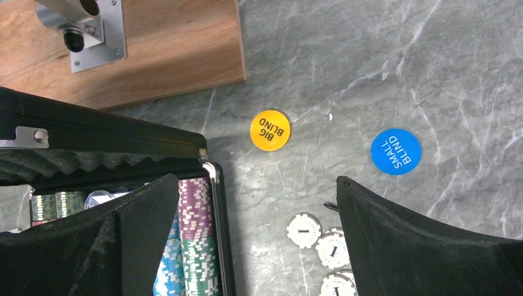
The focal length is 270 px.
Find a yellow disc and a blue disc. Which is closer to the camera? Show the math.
Yellow disc: at (269, 126), depth ≈ 32.6 cm
Blue disc: at (396, 147), depth ≈ 28.8 cm
Depths: 28.8 < 32.6
Closer: blue disc
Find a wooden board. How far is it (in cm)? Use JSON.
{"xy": [184, 58], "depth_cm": 35.3}
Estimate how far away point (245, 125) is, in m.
0.340
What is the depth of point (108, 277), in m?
0.084
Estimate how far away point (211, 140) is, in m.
0.351
